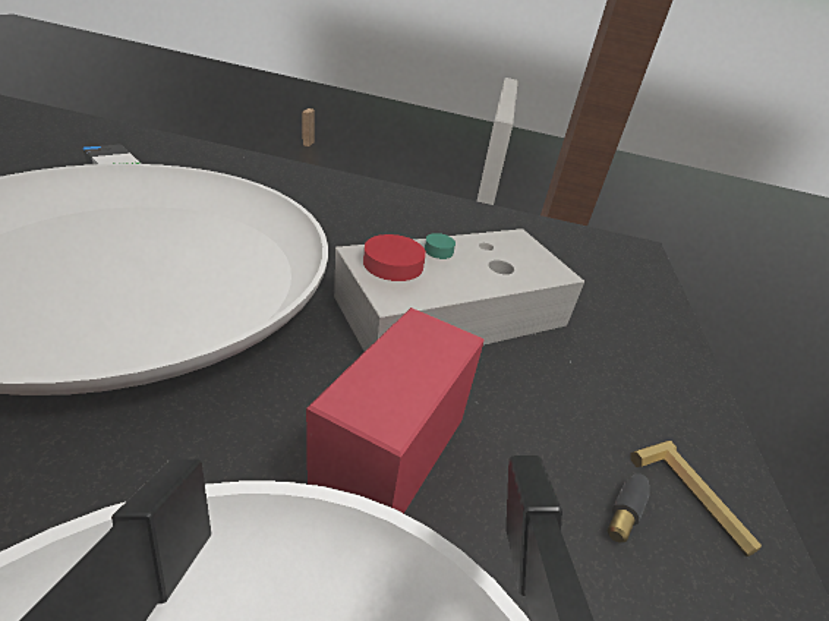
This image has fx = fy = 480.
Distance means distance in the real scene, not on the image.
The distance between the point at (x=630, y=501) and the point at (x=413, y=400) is 0.120m.
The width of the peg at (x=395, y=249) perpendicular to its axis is 0.038m.
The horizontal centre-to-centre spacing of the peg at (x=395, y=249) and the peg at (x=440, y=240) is 0.039m.
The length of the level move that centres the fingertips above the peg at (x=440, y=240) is 0.218m.
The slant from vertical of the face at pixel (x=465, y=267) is 90°.
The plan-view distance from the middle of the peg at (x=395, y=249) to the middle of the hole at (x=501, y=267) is 0.074m.
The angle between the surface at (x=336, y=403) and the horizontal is 0°.
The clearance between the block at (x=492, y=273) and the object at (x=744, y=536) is 0.108m.
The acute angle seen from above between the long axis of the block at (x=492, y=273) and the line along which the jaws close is 27°.
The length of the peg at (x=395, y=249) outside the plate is 0.011m.
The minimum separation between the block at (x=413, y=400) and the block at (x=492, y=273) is 0.021m.
